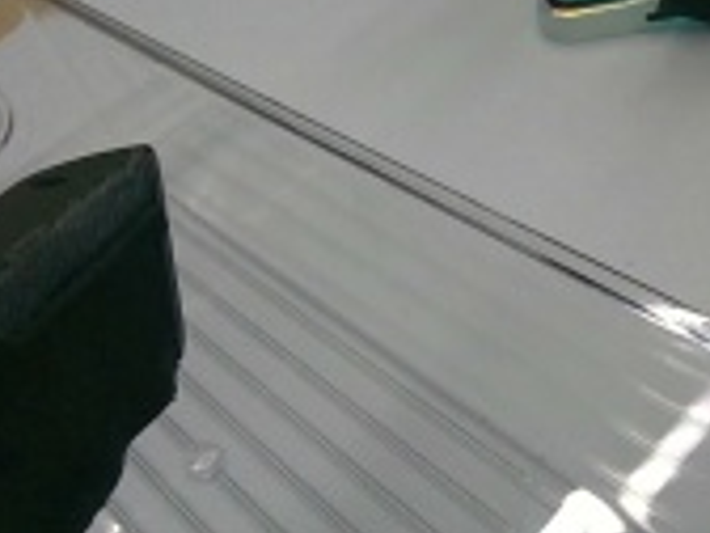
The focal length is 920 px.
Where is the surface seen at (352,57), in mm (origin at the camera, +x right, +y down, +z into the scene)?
(0, -74, 326)

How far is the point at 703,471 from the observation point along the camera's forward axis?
0.580 ft

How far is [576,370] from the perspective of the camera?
20.4 centimetres

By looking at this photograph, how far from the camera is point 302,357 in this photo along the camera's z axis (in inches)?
9.27

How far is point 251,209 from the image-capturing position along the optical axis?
0.933 ft

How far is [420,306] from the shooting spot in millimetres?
234

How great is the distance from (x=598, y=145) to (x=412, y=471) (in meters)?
0.11

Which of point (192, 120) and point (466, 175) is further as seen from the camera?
point (192, 120)

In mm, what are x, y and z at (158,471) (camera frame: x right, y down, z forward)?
(-44, 47, 226)

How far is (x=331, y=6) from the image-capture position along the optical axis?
0.36 metres

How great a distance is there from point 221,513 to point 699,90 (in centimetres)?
17.1

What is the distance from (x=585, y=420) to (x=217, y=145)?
0.553ft

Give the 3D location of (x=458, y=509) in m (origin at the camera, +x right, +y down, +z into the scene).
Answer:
(0.022, 0.050, 0.192)

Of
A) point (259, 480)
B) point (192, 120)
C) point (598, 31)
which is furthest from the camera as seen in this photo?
point (192, 120)

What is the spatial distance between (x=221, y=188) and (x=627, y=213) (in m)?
0.13

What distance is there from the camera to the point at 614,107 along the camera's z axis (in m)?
0.26

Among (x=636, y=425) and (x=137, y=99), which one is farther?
(x=137, y=99)

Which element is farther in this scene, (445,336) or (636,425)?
(445,336)

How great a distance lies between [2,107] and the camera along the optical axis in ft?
1.23

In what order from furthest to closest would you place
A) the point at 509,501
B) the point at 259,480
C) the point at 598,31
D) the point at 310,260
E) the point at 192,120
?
1. the point at 192,120
2. the point at 598,31
3. the point at 310,260
4. the point at 259,480
5. the point at 509,501

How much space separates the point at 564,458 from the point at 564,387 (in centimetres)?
1.8

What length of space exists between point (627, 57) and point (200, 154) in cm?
14.2

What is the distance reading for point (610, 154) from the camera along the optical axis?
249 mm
